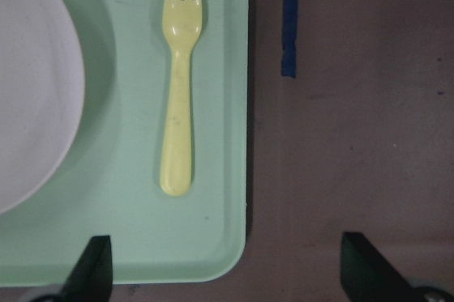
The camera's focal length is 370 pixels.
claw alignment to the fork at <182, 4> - 0.022 metres left, 0.120 metres up
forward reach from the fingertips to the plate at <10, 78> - 0.116 metres
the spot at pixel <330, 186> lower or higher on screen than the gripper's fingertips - higher
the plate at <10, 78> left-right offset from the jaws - 0.146 metres left
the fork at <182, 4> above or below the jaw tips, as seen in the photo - above
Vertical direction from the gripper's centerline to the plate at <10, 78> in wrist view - up
